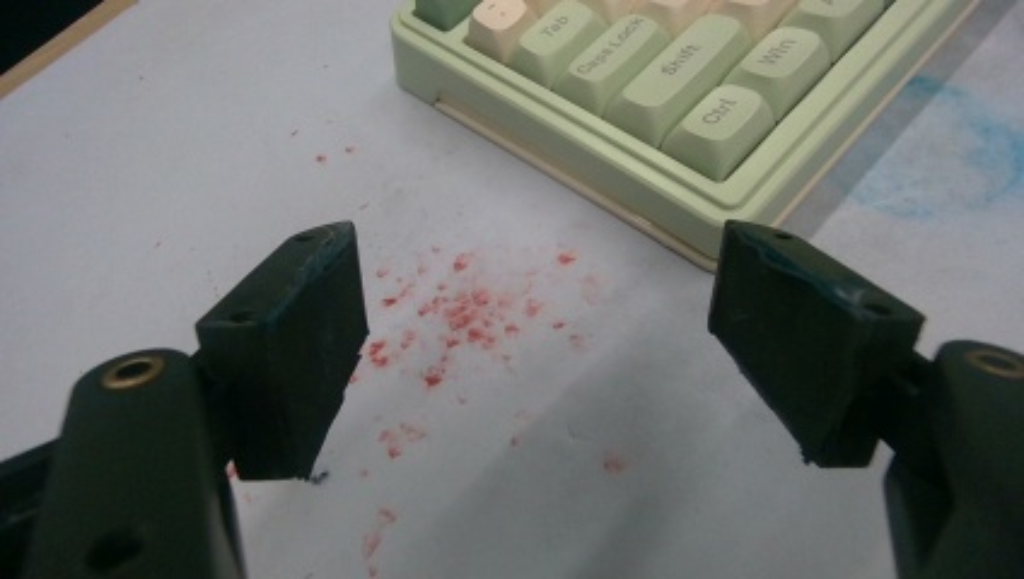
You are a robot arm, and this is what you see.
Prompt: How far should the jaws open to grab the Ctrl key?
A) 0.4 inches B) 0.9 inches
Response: B

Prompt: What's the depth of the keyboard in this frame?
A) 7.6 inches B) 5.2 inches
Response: B

